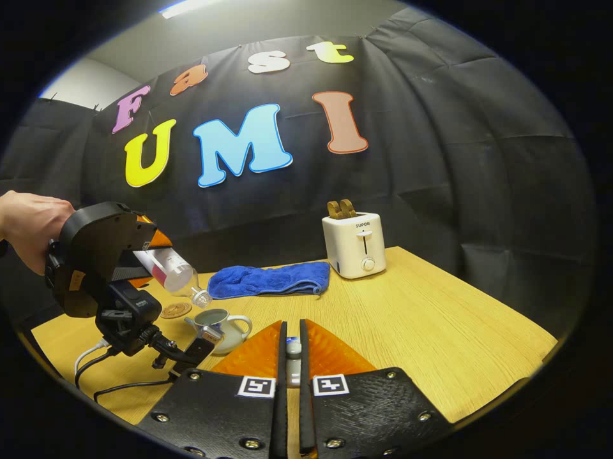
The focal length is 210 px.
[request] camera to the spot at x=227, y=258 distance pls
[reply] about 69.7 cm
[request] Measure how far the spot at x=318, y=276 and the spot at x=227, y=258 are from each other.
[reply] about 39.8 cm
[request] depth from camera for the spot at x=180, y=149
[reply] about 64.1 cm
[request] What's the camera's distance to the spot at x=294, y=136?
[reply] about 63.8 cm
